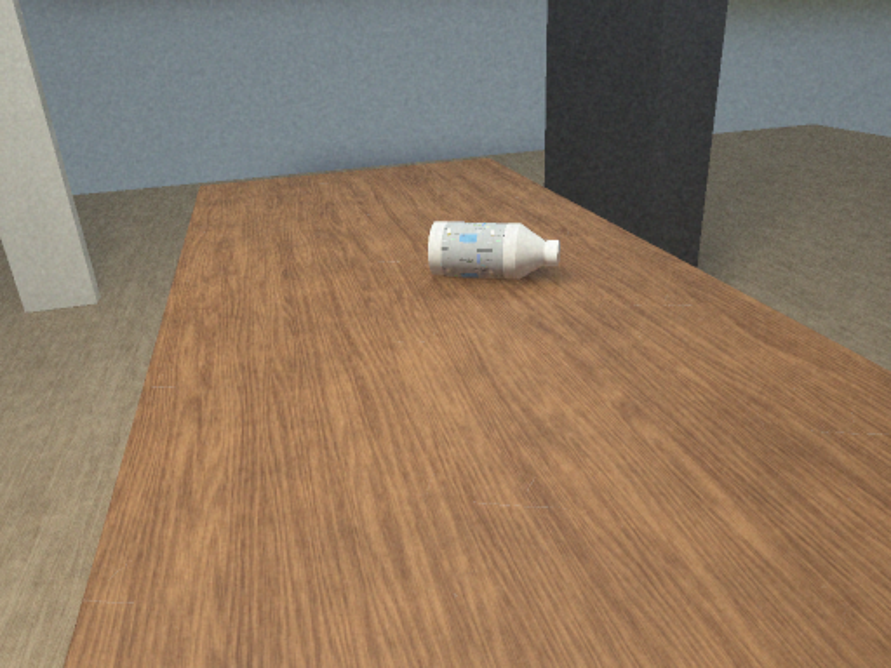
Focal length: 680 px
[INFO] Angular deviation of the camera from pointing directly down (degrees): 65
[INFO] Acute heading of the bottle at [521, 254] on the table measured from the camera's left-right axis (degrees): 15
